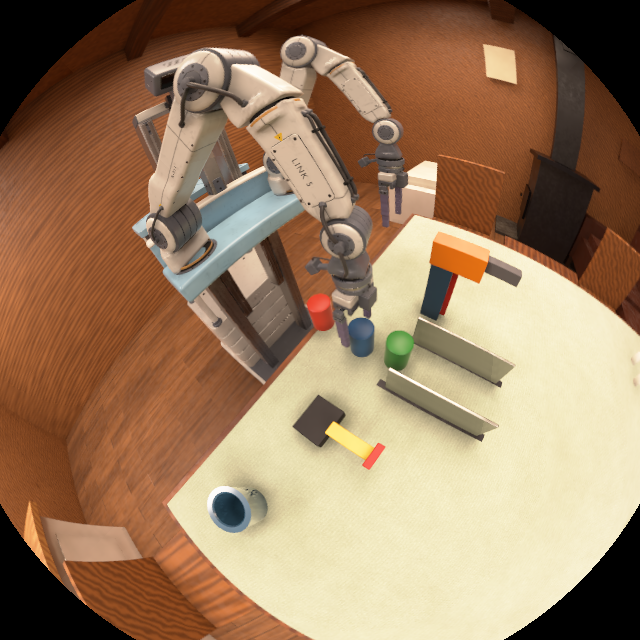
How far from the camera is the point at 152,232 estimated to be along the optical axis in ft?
1.08

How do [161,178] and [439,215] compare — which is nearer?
[161,178]

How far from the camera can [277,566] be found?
0.825 ft

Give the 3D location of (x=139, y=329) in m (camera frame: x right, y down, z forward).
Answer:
(-2.145, 0.113, 2.034)

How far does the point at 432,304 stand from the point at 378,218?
2.20m

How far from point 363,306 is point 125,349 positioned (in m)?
2.85

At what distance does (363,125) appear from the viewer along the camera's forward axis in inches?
91.10

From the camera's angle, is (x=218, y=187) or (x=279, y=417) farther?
(x=218, y=187)

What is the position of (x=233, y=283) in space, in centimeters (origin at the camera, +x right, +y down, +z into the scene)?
(-31.9, -13.5, 77.1)

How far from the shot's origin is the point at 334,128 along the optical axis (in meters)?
2.59

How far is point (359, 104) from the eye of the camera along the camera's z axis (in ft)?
1.04

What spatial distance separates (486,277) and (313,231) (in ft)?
6.88

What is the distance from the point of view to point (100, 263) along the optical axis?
54.93 inches

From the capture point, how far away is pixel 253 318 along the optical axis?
3.541 feet

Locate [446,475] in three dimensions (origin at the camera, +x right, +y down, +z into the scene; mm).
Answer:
(256, 315, 321)

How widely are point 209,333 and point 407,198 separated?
2298mm

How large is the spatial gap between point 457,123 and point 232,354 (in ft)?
11.14

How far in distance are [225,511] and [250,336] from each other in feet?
2.41

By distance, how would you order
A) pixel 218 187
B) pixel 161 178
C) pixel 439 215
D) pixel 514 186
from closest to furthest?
pixel 161 178, pixel 218 187, pixel 439 215, pixel 514 186

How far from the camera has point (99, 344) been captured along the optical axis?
5.313ft

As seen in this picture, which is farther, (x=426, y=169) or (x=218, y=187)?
(x=426, y=169)

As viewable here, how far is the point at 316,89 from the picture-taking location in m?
2.09

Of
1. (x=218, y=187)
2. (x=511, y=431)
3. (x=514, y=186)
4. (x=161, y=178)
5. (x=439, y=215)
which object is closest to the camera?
(x=161, y=178)
